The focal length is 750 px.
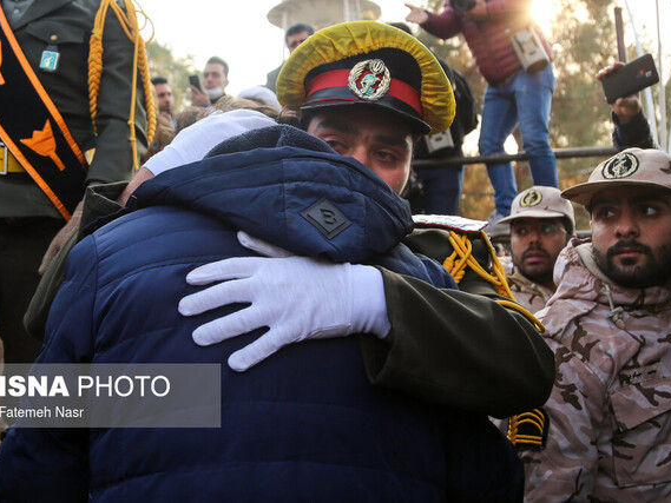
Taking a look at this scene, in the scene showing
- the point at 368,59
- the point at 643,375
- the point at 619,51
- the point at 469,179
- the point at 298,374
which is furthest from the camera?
the point at 469,179

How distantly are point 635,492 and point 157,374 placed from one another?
217 centimetres

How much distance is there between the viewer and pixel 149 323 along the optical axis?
1.28m

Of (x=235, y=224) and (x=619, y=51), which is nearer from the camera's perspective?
(x=235, y=224)

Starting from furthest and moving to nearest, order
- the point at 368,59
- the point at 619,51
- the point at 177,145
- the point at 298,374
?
the point at 619,51 > the point at 368,59 > the point at 177,145 > the point at 298,374

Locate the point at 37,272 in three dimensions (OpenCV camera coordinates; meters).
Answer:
(-1.21, 0.09, 3.03)

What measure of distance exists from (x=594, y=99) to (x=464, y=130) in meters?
14.8

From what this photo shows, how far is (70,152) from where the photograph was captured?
123 inches

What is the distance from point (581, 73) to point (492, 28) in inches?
595

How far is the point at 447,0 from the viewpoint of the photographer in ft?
17.3

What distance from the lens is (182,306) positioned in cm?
127

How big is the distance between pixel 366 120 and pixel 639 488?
1.71 metres

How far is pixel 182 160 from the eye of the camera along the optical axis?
5.90 feet

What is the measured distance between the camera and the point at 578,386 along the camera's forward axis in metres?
2.88

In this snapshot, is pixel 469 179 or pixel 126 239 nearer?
pixel 126 239

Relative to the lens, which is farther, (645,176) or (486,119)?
(486,119)

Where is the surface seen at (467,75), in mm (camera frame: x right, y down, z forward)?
(2975, -3957, 16784)

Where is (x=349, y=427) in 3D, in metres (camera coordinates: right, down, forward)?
(0.02, 0.30, 1.26)

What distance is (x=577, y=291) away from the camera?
3.19m

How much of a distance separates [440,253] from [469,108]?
10.7ft

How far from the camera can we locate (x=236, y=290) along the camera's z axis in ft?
4.19

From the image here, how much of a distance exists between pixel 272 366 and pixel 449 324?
1.08 ft

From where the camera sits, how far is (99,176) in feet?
9.83
